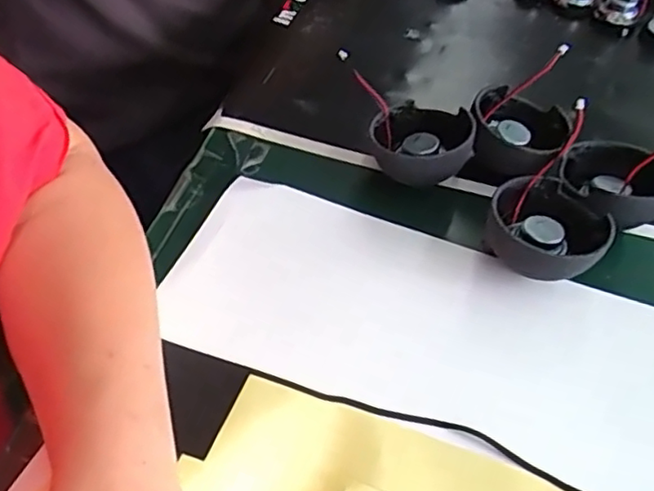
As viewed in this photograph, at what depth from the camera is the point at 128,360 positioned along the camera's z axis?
235mm

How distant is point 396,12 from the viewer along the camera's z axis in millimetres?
554

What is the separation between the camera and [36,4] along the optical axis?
55.7 cm

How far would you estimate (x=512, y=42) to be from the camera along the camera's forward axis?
1.725 feet

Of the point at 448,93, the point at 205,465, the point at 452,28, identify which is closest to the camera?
the point at 205,465

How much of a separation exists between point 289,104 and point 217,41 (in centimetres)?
23.2

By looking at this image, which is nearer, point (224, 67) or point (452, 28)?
point (452, 28)

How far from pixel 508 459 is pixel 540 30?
412mm

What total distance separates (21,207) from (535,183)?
0.269 m

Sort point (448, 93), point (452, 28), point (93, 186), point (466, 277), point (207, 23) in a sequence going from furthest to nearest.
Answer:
point (207, 23) > point (452, 28) > point (448, 93) > point (466, 277) > point (93, 186)

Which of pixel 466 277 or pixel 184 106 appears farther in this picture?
pixel 184 106

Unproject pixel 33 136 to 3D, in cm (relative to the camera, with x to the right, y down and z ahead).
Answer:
(-13.3, -4.9, 27.8)

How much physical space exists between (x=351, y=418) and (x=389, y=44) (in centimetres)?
33.0

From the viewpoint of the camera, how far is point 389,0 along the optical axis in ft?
1.875

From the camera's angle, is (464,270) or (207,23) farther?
(207,23)

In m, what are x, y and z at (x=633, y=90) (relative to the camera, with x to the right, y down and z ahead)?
(0.235, -0.119, 0.502)

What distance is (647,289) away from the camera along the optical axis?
366mm

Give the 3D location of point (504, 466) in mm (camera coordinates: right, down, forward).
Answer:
(77, 97, 283)

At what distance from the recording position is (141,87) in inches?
23.84

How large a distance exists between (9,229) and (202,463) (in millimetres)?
133

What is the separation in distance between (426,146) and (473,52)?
164 millimetres

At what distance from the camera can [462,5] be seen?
576mm

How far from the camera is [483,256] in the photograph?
0.367 metres
